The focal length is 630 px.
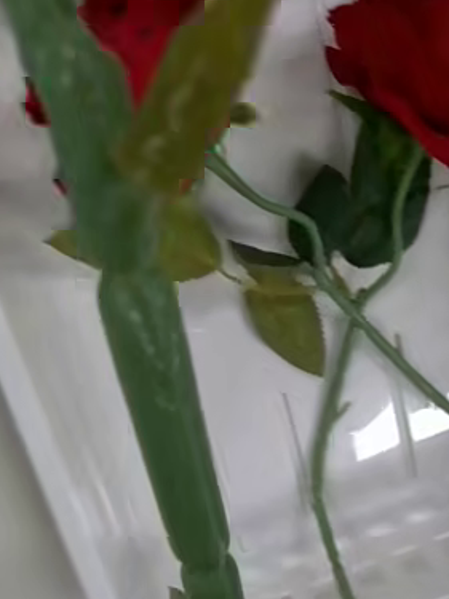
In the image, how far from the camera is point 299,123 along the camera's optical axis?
0.936 ft

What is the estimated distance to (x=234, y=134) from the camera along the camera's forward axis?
0.926 feet

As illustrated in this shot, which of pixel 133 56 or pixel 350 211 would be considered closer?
pixel 133 56

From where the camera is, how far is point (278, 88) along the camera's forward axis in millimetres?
281

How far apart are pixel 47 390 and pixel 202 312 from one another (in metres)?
0.078

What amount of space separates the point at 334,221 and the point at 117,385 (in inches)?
4.99

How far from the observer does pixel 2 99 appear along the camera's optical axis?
0.265 m

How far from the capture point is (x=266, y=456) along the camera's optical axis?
1.042 ft

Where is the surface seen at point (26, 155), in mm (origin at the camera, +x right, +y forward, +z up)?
(-83, 271, 60)

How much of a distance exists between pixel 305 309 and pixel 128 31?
14.2 centimetres

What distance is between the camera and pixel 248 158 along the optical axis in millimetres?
286

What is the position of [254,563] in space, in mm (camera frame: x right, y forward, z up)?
(16, 329, -142)

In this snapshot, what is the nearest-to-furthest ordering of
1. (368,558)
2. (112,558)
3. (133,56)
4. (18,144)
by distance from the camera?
(133,56), (18,144), (112,558), (368,558)

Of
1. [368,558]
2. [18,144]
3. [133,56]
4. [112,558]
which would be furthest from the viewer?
[368,558]

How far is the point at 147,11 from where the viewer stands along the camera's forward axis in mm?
244

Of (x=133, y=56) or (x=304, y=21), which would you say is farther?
(x=304, y=21)

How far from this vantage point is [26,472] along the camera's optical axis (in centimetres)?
30.8

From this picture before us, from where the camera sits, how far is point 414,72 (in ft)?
0.762

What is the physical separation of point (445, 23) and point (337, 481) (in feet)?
0.726

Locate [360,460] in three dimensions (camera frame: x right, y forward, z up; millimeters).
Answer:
(72, 327, -86)

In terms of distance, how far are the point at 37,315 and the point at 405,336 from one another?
0.178m

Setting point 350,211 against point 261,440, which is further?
point 261,440

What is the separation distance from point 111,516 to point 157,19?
22.5cm
